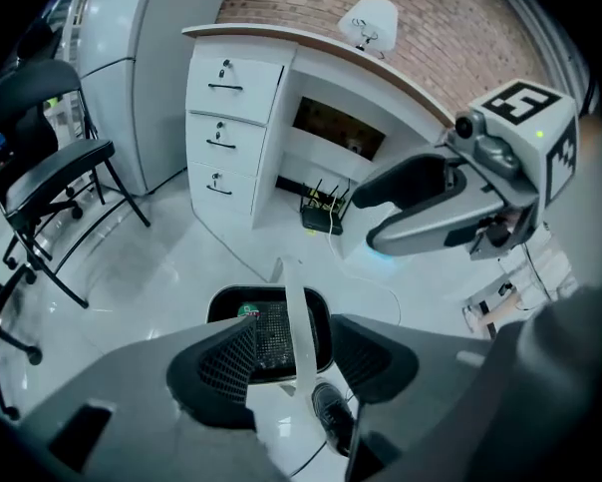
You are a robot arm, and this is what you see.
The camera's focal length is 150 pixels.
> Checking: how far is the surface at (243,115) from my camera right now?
I'd estimate 36.3 cm.
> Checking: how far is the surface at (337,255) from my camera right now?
I'd estimate 81.5 cm.
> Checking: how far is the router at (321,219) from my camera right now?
I'd estimate 92.9 cm.
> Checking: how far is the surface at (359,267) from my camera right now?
I'd estimate 80.3 cm.
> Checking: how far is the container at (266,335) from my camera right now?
I'd estimate 31.9 cm.
